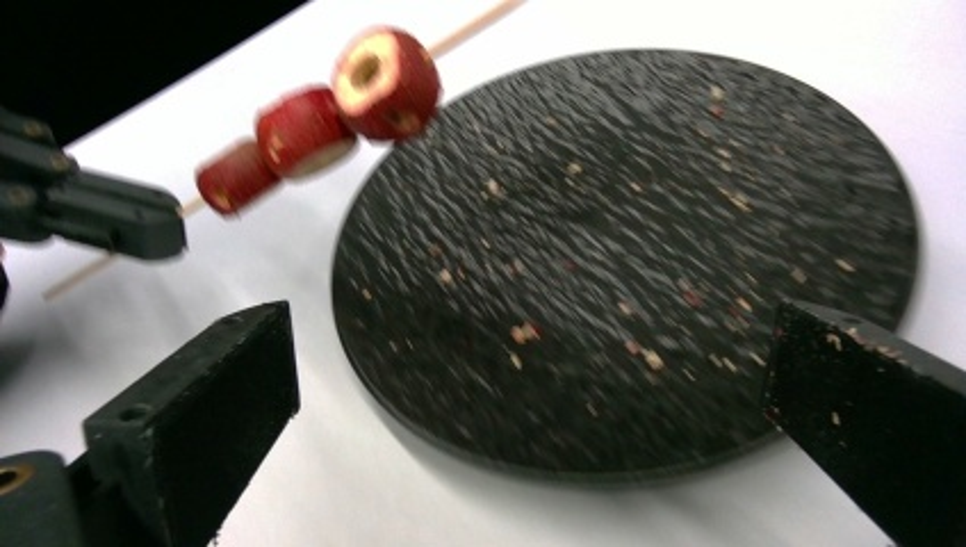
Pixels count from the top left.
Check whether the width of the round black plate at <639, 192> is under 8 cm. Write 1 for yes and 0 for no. 0
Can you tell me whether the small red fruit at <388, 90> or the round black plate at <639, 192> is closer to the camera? the small red fruit
